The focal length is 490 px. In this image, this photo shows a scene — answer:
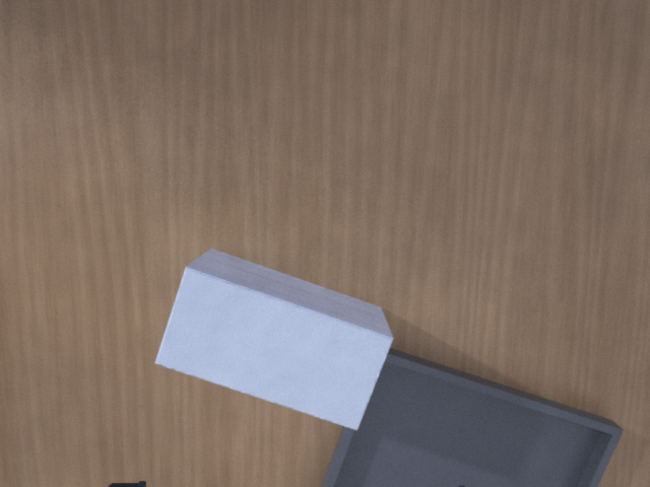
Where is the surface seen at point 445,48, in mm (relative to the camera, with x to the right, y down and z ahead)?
(69, -113, 284)

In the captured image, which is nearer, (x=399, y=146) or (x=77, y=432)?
(x=399, y=146)

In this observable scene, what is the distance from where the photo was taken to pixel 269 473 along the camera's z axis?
324 mm

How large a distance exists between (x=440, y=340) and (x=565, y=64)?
17.9cm

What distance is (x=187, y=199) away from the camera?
11.69 inches

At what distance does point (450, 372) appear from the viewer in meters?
0.30

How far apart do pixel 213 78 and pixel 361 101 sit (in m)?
0.09

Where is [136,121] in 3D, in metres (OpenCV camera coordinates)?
(-0.111, -0.072, 0.290)

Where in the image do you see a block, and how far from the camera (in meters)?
(276, 338), 0.249 meters

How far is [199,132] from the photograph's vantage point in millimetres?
291

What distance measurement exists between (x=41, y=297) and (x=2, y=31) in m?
0.16

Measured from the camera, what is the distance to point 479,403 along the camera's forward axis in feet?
1.03

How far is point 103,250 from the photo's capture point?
11.87 inches

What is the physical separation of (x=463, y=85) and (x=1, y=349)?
0.33m

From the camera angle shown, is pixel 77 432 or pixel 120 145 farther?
pixel 77 432

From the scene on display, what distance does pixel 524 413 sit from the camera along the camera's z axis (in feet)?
1.03

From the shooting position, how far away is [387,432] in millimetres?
317
